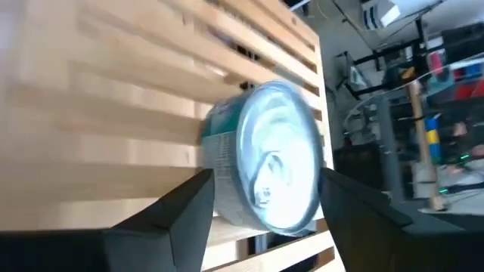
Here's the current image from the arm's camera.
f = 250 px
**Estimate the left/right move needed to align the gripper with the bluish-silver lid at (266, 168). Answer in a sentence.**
To be in line with the bluish-silver lid at (266, 168), the fingertips should slide 1 millimetre to the left.

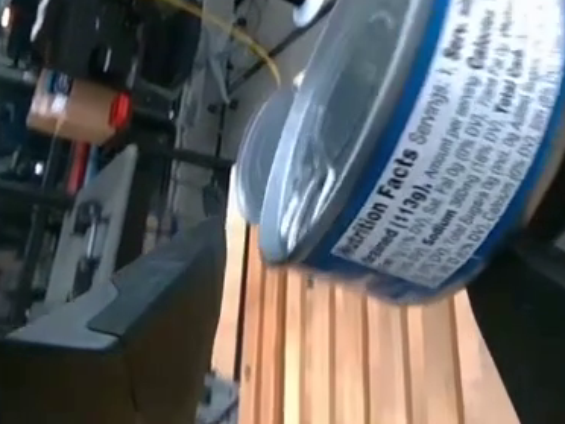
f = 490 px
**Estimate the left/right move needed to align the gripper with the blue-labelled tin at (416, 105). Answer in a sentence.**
To be in line with the blue-labelled tin at (416, 105), the fingertips should slide 8 millimetres to the right.

